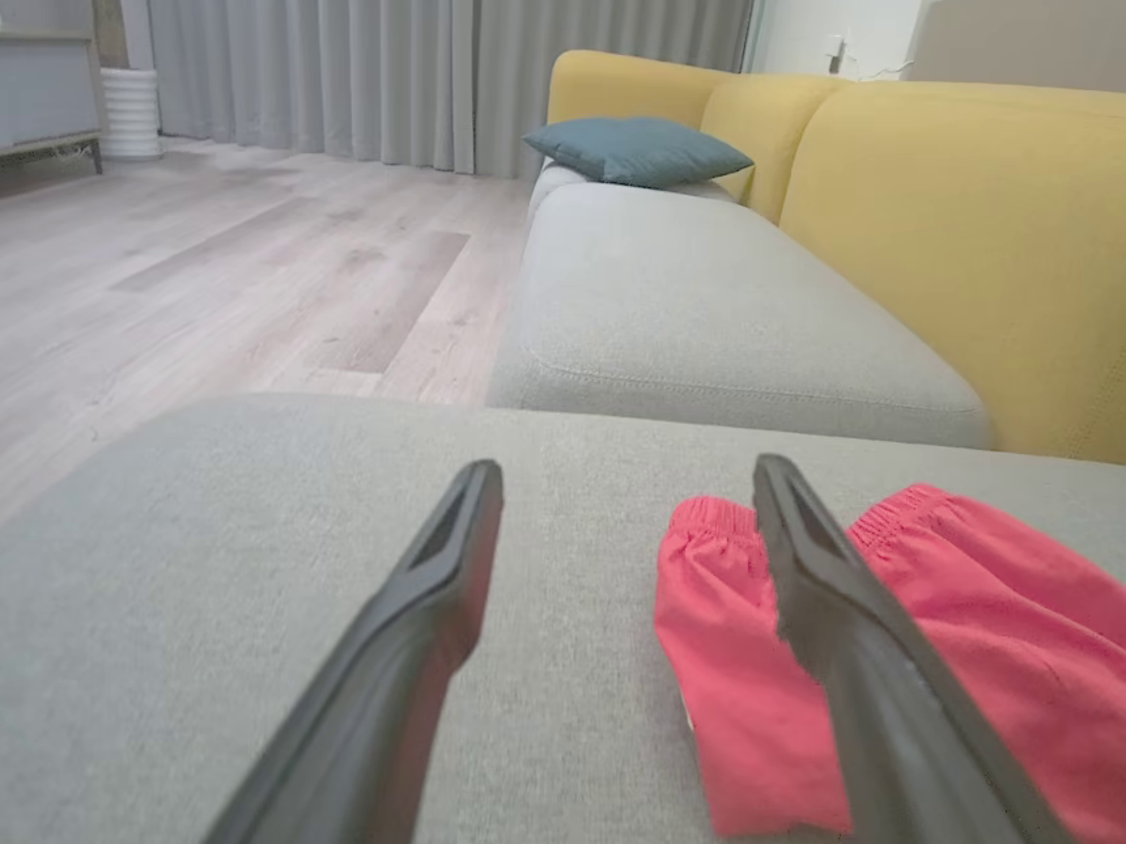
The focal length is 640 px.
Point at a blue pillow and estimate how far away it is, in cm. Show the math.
Position in the image: (650, 153)
Edge pixels: (539, 152), (740, 152)
Apparent size = 740 - 539 = 201 px
Actual size ≈ 56.0 cm
Distance = focal length · actual size / apparent size = 640 · 56.0 / 201 = 178.3 cm
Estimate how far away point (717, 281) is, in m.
0.843
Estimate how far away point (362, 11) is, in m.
3.160
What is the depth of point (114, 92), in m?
2.527
